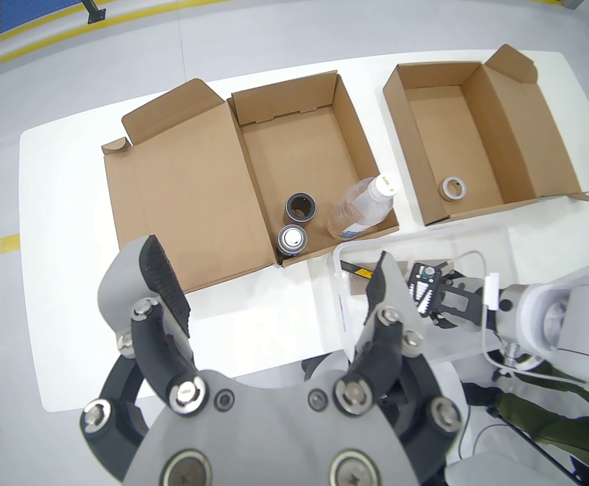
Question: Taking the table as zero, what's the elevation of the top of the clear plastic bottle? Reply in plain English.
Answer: Its top is 18.4 cm up.

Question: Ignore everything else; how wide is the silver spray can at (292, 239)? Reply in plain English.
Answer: 4.3 cm

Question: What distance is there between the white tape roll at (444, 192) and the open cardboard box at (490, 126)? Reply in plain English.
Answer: 19.2 cm

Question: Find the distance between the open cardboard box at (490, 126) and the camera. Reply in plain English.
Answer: Depth: 44.1 cm.

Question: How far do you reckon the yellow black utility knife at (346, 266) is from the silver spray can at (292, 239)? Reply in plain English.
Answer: Roughly 14.2 cm in a straight line.

